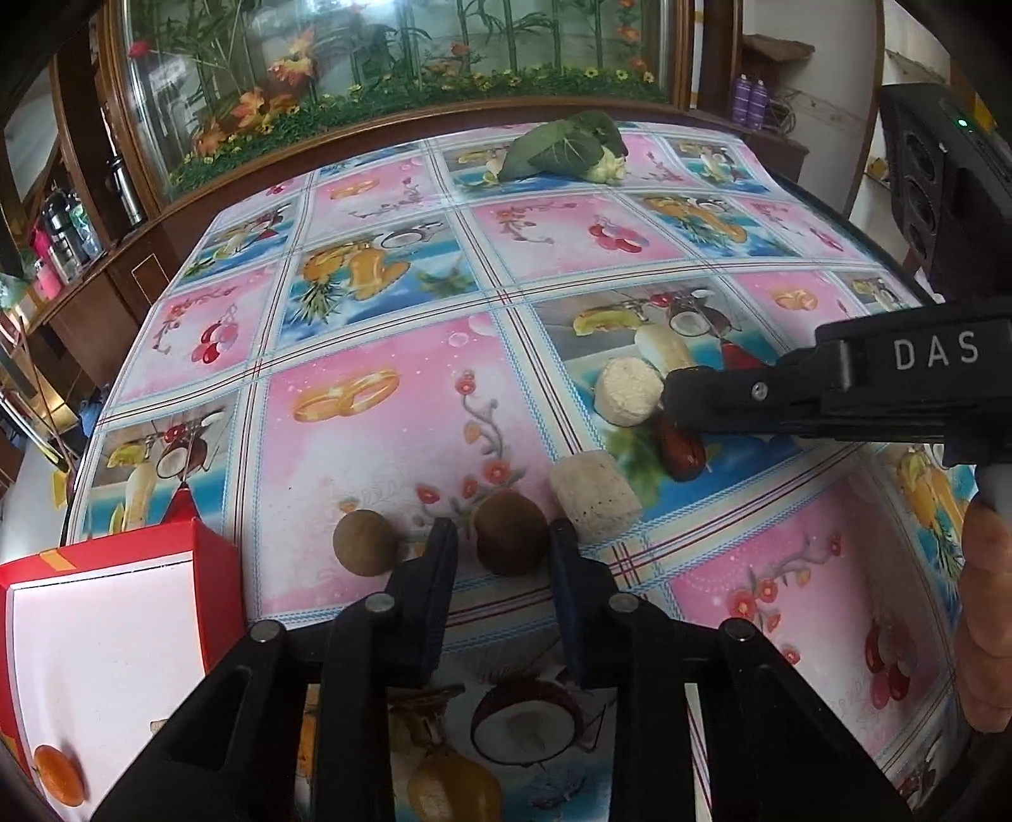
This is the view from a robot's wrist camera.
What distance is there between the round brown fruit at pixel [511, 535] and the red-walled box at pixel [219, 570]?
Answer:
about 105 mm
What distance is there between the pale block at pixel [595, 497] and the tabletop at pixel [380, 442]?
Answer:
about 90 mm
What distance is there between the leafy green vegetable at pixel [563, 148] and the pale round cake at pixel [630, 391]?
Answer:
about 290 mm
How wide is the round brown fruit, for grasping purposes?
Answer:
about 22 mm
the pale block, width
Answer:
about 22 mm
